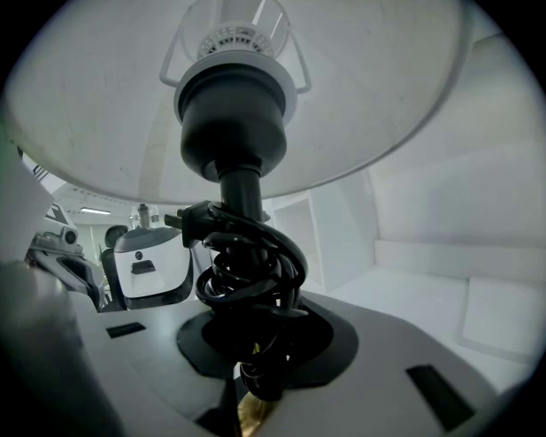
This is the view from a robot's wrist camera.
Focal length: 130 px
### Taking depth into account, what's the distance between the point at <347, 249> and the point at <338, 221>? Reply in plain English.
About 79 millimeters apart.

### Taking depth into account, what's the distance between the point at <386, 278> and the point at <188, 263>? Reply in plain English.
About 1072 millimeters apart.

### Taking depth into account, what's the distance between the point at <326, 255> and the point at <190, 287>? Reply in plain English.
About 901 millimeters apart.

